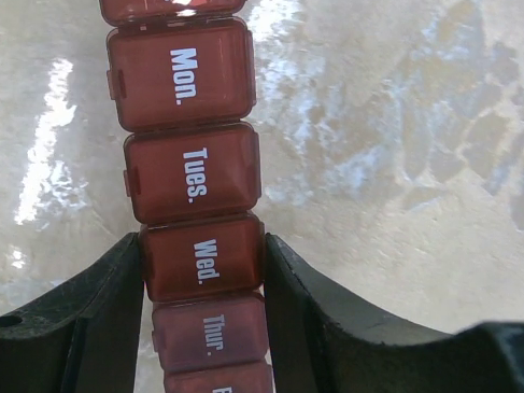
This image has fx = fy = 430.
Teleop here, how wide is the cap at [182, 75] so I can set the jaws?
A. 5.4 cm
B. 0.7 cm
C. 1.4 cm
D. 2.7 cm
D. 2.7 cm

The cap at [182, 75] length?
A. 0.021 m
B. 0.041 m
B. 0.041 m

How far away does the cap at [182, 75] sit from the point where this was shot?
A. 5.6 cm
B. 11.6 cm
B. 11.6 cm

